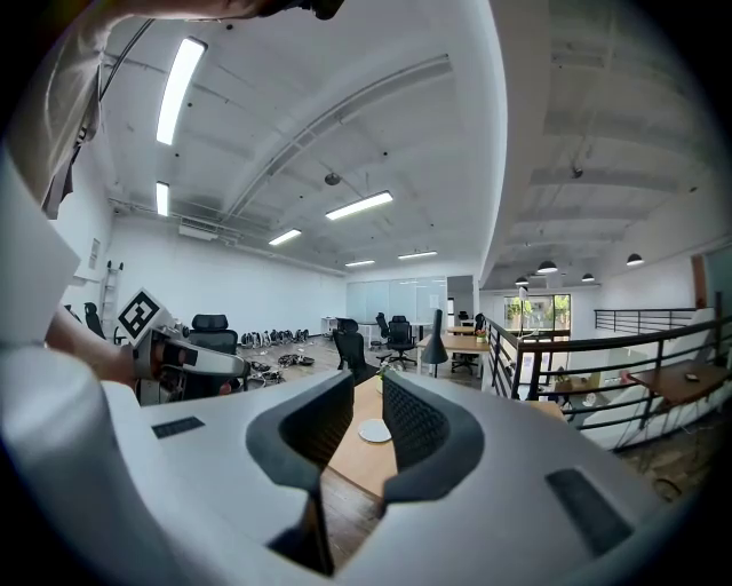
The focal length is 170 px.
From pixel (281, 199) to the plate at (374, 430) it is 4.39m.
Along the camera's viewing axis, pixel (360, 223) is 4.79m out.
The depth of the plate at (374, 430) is 0.61m.
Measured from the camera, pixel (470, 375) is 2.67m away.
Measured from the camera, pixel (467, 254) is 5.03m away.
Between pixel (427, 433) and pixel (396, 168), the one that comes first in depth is pixel (427, 433).
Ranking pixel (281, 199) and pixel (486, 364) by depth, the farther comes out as pixel (281, 199).
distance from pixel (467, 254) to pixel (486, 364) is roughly 3.63m
